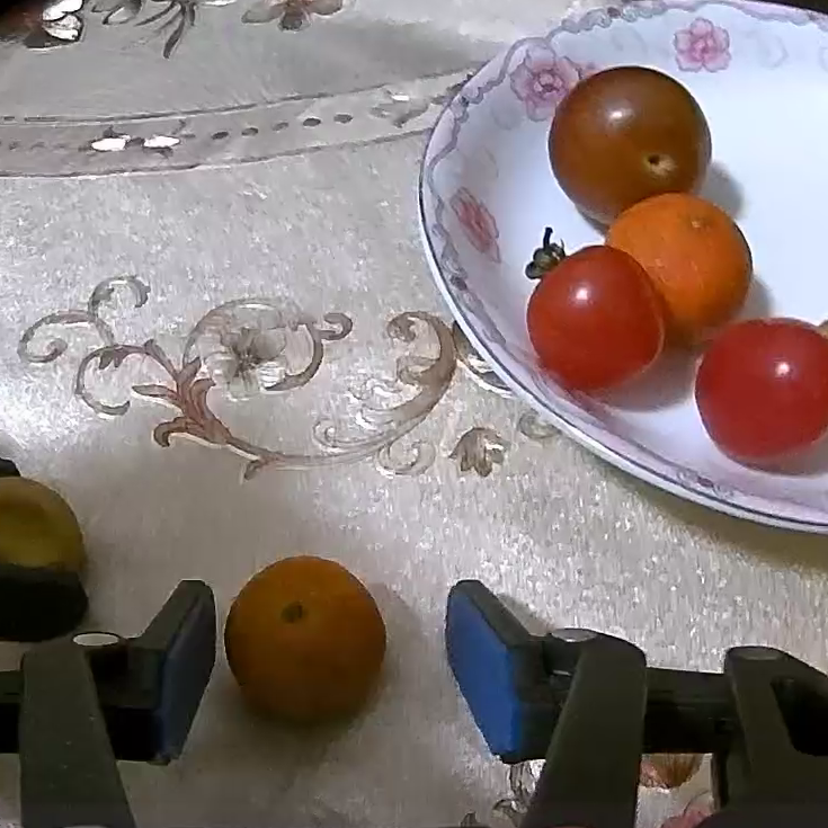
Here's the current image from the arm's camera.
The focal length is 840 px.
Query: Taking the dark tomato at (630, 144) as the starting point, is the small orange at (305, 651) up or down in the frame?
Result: Down
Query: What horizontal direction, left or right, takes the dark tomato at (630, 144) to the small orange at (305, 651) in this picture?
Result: Left
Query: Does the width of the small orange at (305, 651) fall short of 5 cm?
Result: Yes
